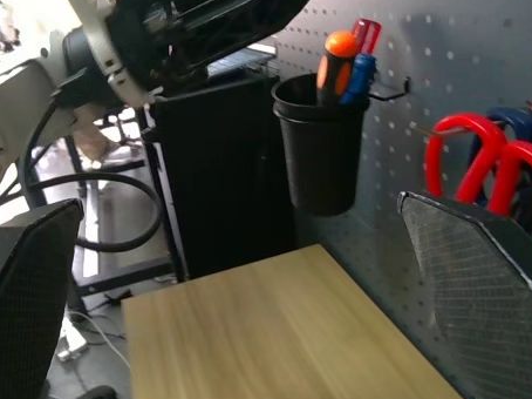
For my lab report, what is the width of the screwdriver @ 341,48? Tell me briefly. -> About 2.5 cm.
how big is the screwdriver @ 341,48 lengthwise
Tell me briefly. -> 6.0 cm end to end.
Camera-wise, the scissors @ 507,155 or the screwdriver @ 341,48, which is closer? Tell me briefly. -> Going with the scissors.
